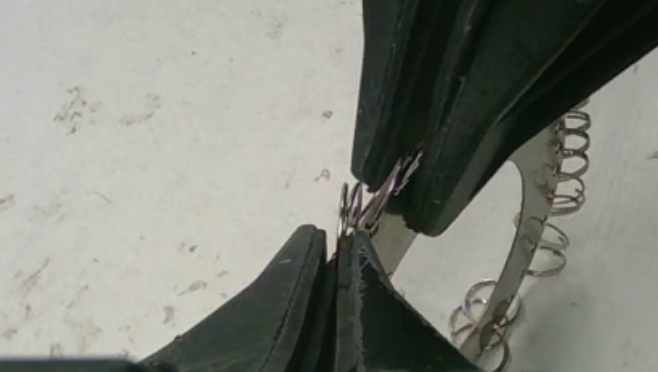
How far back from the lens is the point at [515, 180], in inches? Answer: Looks like 12.0 inches.
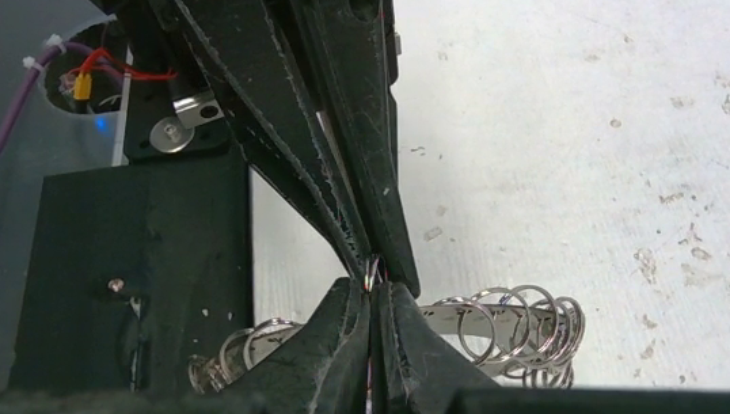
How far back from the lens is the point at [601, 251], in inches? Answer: Looks like 13.3 inches.
